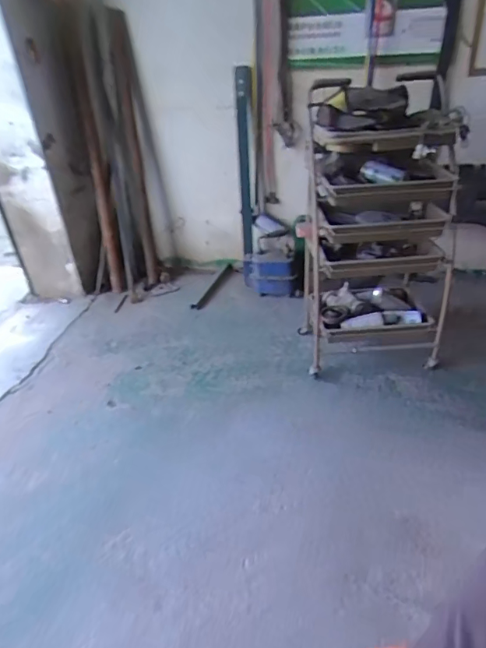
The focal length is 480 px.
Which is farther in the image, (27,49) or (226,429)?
(27,49)

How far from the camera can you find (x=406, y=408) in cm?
142.8

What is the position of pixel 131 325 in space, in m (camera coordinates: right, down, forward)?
(-0.450, 0.008, 1.919)

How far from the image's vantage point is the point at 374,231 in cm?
128.7

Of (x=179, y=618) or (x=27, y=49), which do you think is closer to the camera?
(x=179, y=618)

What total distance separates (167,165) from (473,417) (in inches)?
62.16

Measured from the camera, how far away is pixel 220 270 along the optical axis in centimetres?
226.5

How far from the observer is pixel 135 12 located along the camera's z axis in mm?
1777

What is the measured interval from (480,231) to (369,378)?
0.777 metres

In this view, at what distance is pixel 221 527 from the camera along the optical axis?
115.2 centimetres

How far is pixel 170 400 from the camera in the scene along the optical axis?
1.544m

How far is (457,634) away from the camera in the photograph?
0.406 meters

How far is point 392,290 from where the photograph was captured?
163.0cm

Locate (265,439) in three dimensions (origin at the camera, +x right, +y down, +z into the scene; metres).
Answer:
(0.065, 0.337, 1.390)

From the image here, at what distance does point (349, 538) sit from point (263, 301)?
42.98 inches

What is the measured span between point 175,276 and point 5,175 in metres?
0.819

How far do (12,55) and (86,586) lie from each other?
169.3 cm

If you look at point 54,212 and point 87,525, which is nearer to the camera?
point 87,525

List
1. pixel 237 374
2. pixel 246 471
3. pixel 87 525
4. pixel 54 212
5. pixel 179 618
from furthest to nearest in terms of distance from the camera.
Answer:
pixel 54 212, pixel 237 374, pixel 246 471, pixel 87 525, pixel 179 618

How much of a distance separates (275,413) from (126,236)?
1110 mm

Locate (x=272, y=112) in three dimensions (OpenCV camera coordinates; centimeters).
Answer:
(11.5, -80.9, 182.4)

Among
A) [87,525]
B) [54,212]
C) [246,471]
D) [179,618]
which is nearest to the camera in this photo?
[179,618]

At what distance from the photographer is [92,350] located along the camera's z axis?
1.838 meters
